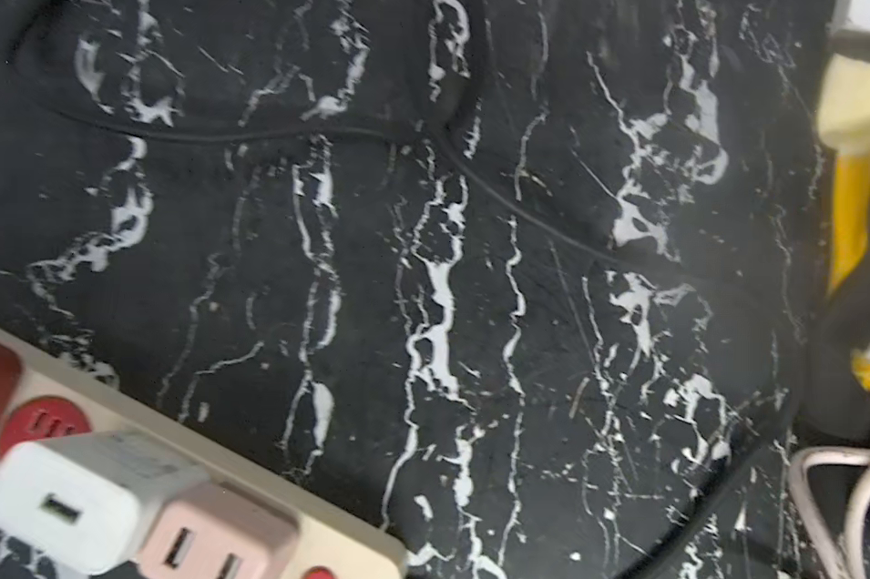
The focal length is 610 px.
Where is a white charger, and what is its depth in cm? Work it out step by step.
Location: (76, 493)
Opposite edges: (13, 448), (152, 527)
Size in pixels = sqrt((152 - 13)^2 + (527 - 448)^2) = 160 px
Actual size: about 4.8 cm
Depth = focal length * actual size / size in pixels = 610 * 4.8 / 160 = 18.3 cm
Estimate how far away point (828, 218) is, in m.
0.315
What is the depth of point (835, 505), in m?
0.295
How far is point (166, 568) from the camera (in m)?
0.203
